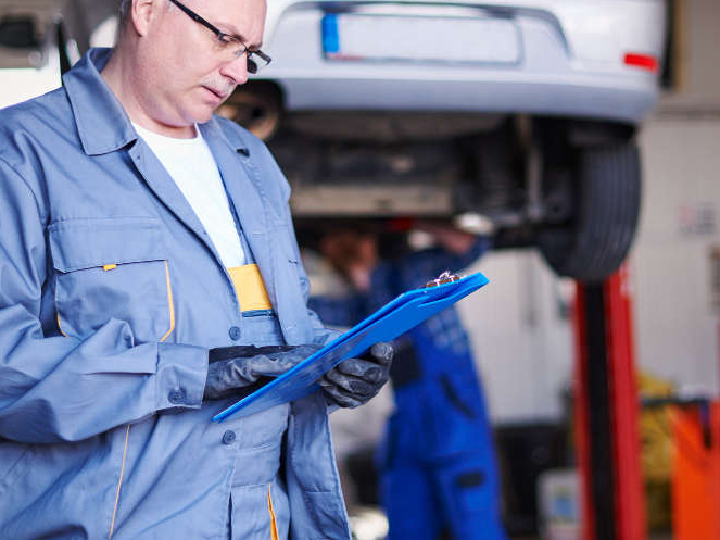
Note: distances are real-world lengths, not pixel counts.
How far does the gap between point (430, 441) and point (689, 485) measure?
7.35 feet

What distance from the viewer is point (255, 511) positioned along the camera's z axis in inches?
48.6

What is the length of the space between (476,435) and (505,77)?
57.6 inches

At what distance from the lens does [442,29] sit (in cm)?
200

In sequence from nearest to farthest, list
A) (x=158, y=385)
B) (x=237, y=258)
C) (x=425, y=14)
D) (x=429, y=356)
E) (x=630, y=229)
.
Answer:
(x=158, y=385) → (x=237, y=258) → (x=425, y=14) → (x=630, y=229) → (x=429, y=356)

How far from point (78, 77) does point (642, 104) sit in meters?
1.44

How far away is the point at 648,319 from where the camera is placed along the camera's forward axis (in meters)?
8.16

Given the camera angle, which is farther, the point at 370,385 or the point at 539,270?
the point at 539,270

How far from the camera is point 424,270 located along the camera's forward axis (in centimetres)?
327

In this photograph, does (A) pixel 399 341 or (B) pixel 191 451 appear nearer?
(B) pixel 191 451

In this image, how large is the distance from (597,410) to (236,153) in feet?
8.02

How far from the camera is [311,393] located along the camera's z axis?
131 cm

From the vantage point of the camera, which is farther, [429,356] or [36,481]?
[429,356]

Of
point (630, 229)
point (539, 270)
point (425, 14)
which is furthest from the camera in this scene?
point (539, 270)

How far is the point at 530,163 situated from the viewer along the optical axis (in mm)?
2607

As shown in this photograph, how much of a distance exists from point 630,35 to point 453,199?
0.92m

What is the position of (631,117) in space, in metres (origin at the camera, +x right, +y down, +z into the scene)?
(0.68, -0.38, 2.26)

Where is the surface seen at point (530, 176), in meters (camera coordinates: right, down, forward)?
(0.49, -0.27, 2.61)

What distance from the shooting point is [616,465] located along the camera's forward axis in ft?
11.2

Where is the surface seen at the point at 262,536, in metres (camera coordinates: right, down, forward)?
(-0.13, 0.36, 1.24)

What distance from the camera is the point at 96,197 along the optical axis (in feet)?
3.83

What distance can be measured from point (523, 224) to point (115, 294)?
1.77 metres

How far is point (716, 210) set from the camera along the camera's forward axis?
27.2 ft
